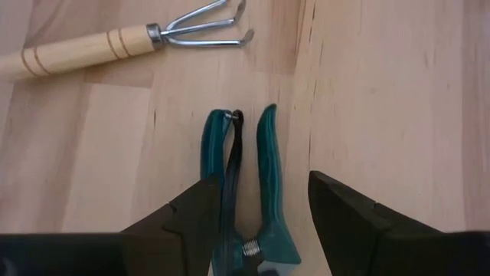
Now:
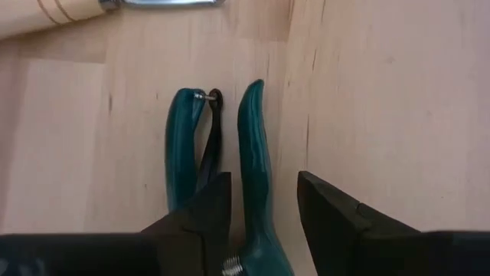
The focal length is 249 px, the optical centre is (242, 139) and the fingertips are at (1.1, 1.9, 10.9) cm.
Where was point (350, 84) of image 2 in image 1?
[342, 108]
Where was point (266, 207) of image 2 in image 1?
[276, 200]
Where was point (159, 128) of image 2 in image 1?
[194, 138]
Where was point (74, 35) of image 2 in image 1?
[128, 67]
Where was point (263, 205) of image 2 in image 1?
[274, 198]
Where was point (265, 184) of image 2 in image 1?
[277, 182]
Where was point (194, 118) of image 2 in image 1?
[223, 131]
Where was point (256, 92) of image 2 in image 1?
[271, 113]
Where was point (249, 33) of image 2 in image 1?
[264, 68]
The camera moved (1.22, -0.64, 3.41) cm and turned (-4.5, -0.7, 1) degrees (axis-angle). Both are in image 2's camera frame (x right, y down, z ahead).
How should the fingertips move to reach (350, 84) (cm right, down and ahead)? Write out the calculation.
Same point in image 1: (342, 108)
Lens distortion: small
Corrected for the turn = (342, 108) rotated by (4.5, 0.7, -1) degrees = (346, 86)
Disparity in x = 346 - 350 = -4 px, too small to triangulate
Depth ≈ 12.3 cm
Right of the camera = (x - centre x) × depth / focal length = (350 - 242) × 12.3 / 249 = 5.3 cm
Down from the camera = (y - centre y) × depth / focal length = (84 - 139) × 12.3 / 249 = -2.7 cm
From the fingertips = (right, down, depth) - fingertips = (5.3, -2.7, 12.3) - (1.1, 1.9, 10.9) = (4.2, -4.6, 1.4) cm
Would the fingertips close on that exact spot? no
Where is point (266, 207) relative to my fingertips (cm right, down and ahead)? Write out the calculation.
Same point in image 1: (276, 200)
Lens distortion: small
Corrected for the turn = (276, 200) rotated by (4.5, 0.7, -1) degrees = (279, 179)
Disparity in y = 179 - 207 = -28 px
Pixels from centre = 179 - 139 = 40 px
Depth = (focal length × move down - pixels from centre × move ahead) / disparity = (249 × (-0.64) - 40 × 3.41) / (-28) = (-159.36 - 136.4) / (-28) = -295.76 / (-28) = 10.6 cm
Right of the camera = (x - centre x) × depth / focal length = (266 - 242) × 10.6 / 249 = 1.0 cm
Down from the camera = (y - centre y) × depth / focal length = (207 - 139) × 10.6 / 249 = 2.9 cm
From the fingertips = (right, down, depth) - fingertips = (1.0, 2.9, 10.6) - (1.1, 1.9, 10.9) = (-0.1, 1.0, -0.3) cm
Would the fingertips close on that exact spot? yes
